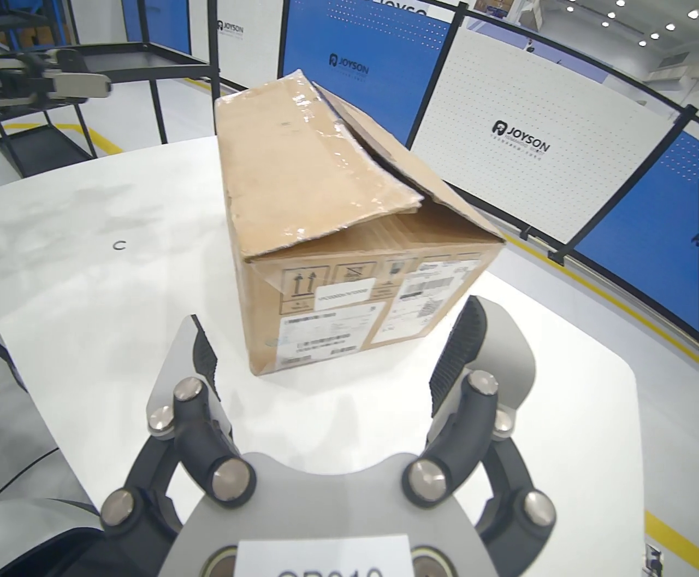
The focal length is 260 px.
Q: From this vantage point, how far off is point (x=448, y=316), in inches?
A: 15.6 inches
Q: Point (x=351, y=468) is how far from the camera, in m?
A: 0.243 meters
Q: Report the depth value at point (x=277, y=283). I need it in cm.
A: 18.4 centimeters
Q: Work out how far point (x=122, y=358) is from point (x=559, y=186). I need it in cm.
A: 258.5 centimeters
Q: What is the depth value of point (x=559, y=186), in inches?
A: 72.9 inches
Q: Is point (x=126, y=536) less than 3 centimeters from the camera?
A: nope
